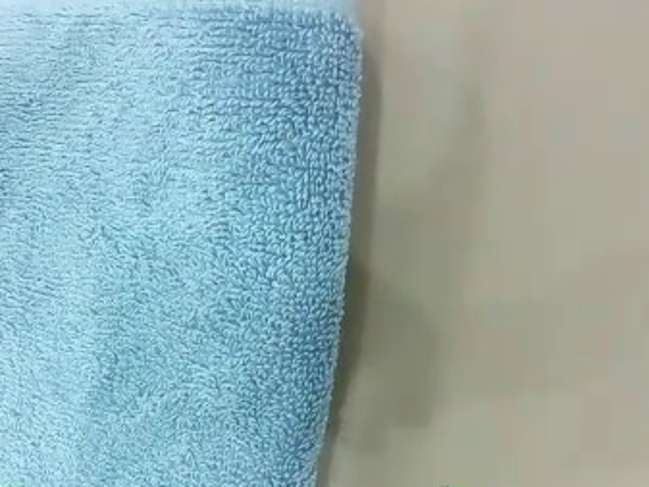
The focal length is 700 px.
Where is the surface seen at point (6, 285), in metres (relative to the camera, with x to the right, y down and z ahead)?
(-0.084, 0.010, 0.173)

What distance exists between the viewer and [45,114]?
16.4 cm

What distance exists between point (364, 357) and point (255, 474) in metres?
0.040

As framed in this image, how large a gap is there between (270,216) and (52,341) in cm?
6.8

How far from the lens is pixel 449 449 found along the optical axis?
6.72 inches

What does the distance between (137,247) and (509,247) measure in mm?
89

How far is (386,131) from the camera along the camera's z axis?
0.535 ft

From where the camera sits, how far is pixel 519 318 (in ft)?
0.537

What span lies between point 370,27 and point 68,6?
0.074 m

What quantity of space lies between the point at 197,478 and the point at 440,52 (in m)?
0.120

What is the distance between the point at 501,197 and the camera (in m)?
0.161

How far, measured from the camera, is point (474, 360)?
0.167 meters

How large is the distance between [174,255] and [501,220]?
78 mm

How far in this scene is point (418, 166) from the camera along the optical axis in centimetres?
16.3

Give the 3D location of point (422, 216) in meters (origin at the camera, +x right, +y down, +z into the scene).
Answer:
(0.023, -0.007, 0.164)

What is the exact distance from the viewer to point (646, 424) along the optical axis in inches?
6.36

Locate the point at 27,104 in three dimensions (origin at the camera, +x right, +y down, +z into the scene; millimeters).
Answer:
(-74, -37, 164)

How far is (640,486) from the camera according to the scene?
164mm
